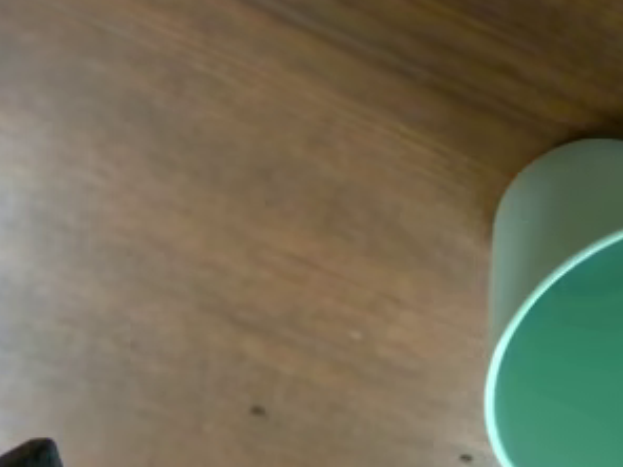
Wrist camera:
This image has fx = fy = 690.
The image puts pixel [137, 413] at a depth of 25.3cm.
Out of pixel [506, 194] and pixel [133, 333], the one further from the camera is pixel [133, 333].
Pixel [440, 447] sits 24.0cm from the camera.
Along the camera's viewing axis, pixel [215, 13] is 19.4cm out.
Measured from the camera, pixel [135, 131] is 21.1cm away.
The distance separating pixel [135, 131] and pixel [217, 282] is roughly 5.4cm.
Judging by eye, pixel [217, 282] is 22.7cm from the camera.
